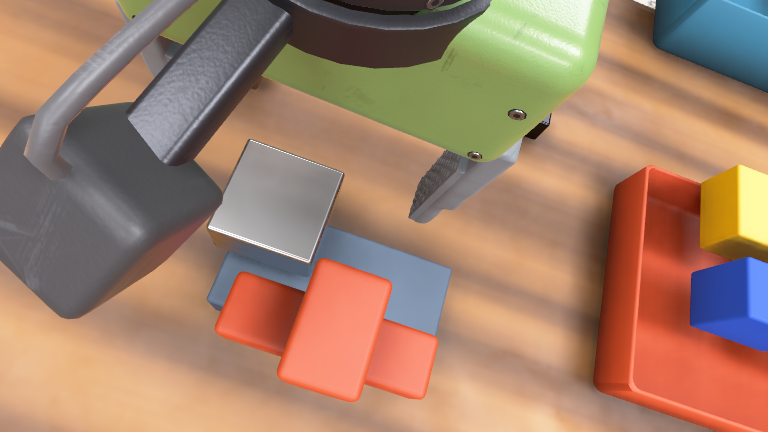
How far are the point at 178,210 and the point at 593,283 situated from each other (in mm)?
300

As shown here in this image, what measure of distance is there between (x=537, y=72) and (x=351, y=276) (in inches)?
2.42

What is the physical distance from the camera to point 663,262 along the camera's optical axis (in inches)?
12.78

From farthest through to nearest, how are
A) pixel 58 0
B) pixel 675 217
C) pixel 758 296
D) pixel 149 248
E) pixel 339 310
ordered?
1. pixel 675 217
2. pixel 58 0
3. pixel 758 296
4. pixel 339 310
5. pixel 149 248

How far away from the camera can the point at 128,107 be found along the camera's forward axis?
77 mm

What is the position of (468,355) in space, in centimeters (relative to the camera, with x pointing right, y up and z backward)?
(5.1, -8.4, -27.9)

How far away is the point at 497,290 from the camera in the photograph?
0.973 ft

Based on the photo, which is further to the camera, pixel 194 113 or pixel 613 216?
pixel 613 216

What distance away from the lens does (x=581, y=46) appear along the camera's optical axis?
0.294ft

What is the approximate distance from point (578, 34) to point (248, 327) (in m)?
0.103

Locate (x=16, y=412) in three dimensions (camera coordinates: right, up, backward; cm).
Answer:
(-18.0, -9.6, -22.6)

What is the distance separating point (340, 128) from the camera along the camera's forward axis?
315 mm

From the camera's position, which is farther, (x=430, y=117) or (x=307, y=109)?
(x=307, y=109)

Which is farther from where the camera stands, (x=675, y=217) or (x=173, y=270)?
(x=675, y=217)

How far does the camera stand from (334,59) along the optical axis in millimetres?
90

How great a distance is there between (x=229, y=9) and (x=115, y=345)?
0.743ft

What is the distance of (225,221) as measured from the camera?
0.680 feet

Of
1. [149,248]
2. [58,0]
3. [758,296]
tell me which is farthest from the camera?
[58,0]

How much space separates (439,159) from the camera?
0.206 m

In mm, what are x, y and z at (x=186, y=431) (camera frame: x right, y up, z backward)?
(-101, -111, -237)

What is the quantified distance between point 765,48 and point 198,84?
46.0cm

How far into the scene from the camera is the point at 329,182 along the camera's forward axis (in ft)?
0.733

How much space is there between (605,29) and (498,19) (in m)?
0.373
